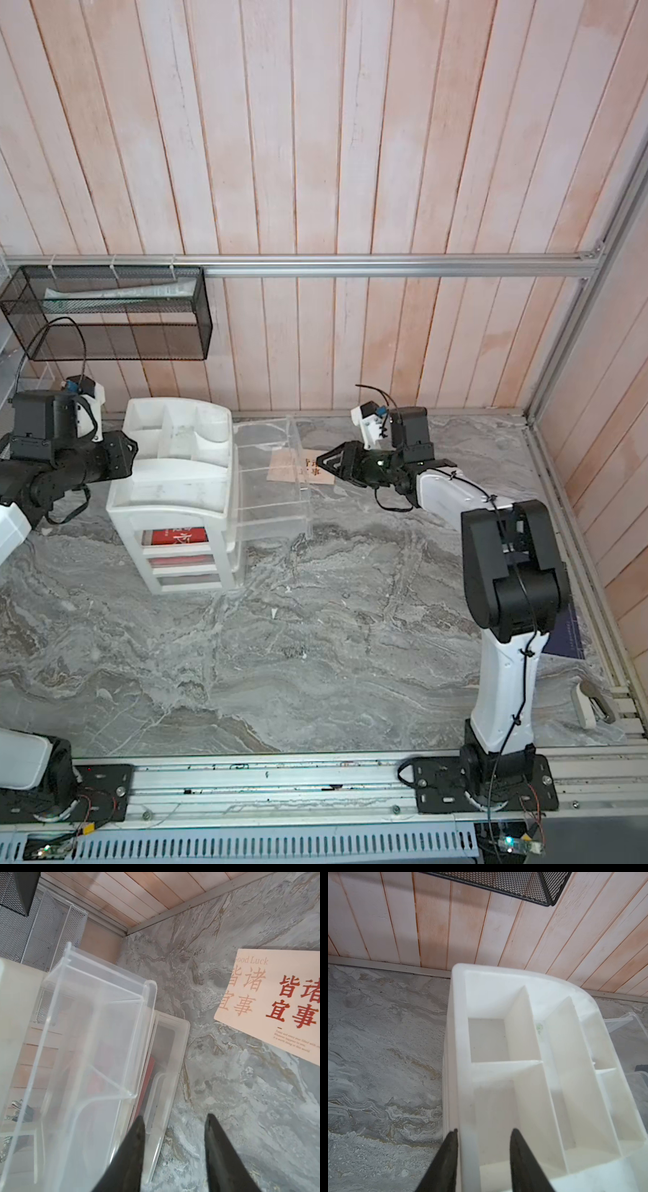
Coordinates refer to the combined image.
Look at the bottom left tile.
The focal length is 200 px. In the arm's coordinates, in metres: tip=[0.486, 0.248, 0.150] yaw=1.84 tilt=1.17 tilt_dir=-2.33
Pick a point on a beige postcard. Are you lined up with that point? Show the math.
Beige postcard: at (301, 1006)
Where the gripper would land if lowered straight down: (177, 1126)
Gap right in the image ~ 0.031 m
Gap up in the image ~ 0.094 m
Image right, in the arm's axes = (cos(yaw), sin(yaw)) = (cos(1.84), sin(1.84)) = (-0.266, 0.964)
Image up, in the arm's axes = (-sin(yaw), cos(yaw)) = (-0.964, -0.266)
Move = gap right * image right + gap up * image up = 0.031 * (-0.266, 0.964) + 0.094 * (-0.964, -0.266) = (-0.099, 0.005) m
Goal = tip + move = (0.486, 0.248) + (-0.099, 0.005) = (0.387, 0.253) m
Length of the move = sqrt((-0.099)**2 + 0.005**2) = 0.099 m
Lined up (within 0.02 m)? 0.099 >= 0.02, so no
